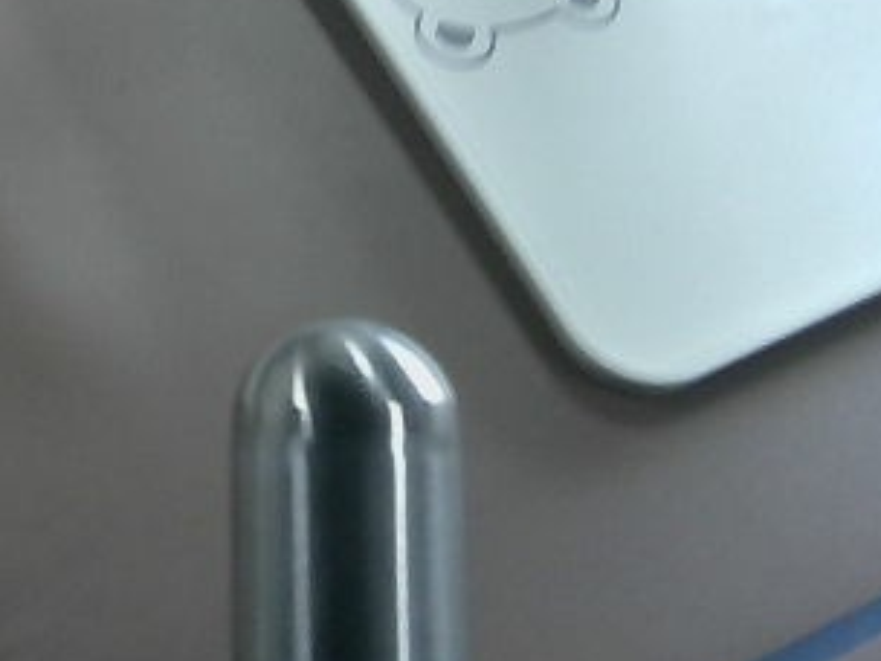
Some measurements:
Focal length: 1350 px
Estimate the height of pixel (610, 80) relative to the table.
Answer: 0.0 cm.
